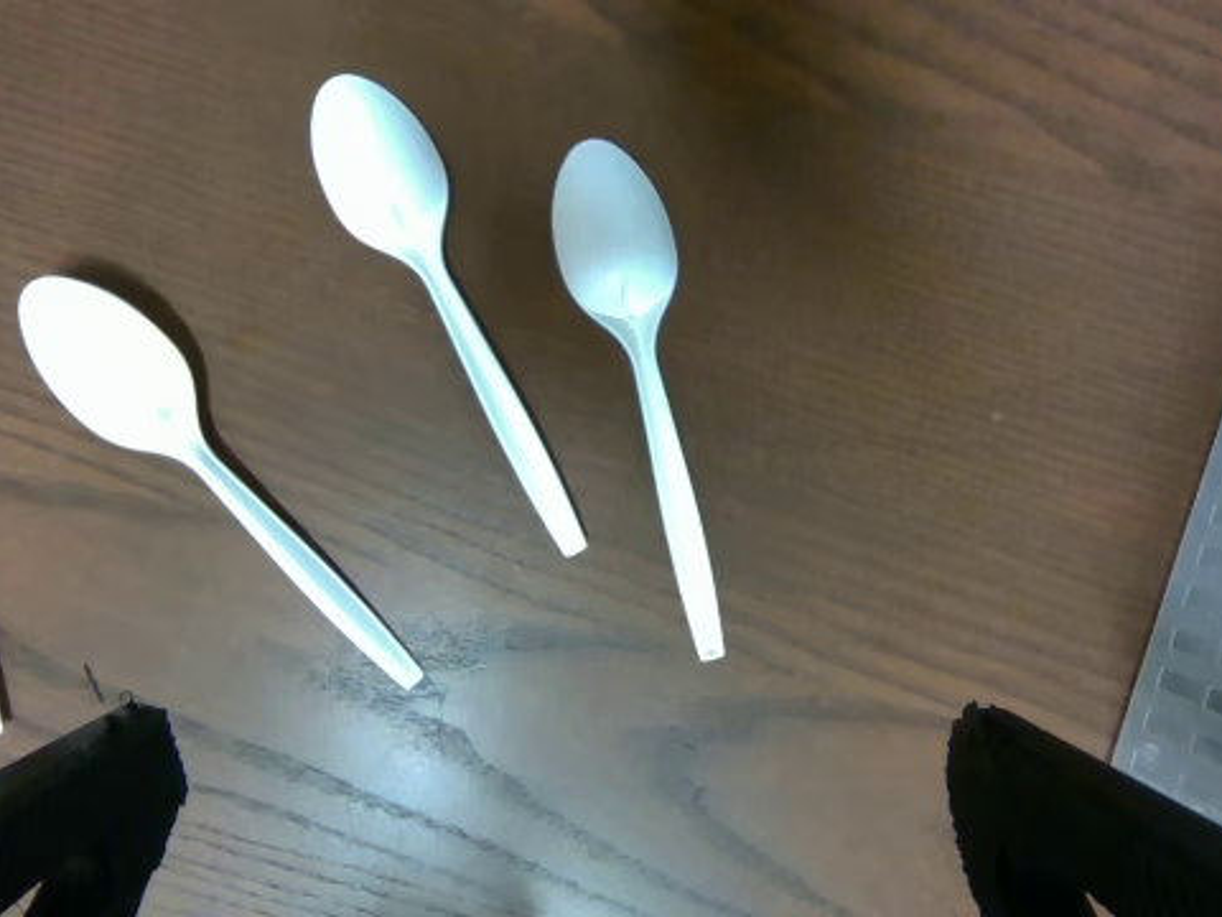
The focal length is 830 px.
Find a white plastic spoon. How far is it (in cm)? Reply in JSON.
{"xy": [108, 360], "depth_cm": 25.6}
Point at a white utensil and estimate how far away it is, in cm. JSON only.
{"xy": [380, 166], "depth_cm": 25.7}
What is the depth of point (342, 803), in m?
0.268
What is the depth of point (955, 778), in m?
0.094
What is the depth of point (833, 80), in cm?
26.1
